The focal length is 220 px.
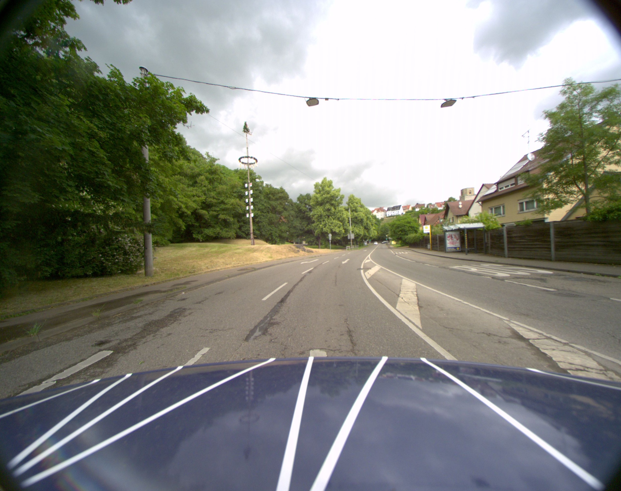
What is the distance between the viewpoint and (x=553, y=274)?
9.19 metres

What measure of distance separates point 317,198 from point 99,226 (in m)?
39.9

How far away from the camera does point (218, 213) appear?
36.4 metres

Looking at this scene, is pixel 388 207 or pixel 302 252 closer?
pixel 302 252

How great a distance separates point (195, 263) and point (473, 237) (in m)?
24.1

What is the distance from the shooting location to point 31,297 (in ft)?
23.1

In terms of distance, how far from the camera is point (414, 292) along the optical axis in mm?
7306

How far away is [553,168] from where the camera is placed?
11.1 m

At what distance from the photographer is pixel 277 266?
16.8 m

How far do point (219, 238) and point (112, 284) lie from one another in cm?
3484

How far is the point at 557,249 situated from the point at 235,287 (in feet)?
52.3

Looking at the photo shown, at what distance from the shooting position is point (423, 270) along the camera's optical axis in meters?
12.8

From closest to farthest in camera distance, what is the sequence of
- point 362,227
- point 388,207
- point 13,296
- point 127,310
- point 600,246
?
1. point 127,310
2. point 13,296
3. point 600,246
4. point 388,207
5. point 362,227

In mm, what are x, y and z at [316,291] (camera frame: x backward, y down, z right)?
(-7809, 1559, 169)

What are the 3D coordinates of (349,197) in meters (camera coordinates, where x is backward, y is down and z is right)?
(-61.52, -14.11, 10.78)

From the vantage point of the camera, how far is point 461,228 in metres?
19.5

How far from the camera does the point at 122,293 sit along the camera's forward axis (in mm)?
7798

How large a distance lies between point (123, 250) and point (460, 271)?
17089 mm

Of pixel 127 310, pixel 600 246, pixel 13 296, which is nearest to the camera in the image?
pixel 127 310

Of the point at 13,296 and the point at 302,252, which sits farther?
the point at 302,252

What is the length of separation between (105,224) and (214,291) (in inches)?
174

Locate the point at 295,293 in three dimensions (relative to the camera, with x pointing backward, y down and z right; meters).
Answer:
(-7.70, 1.60, -0.57)
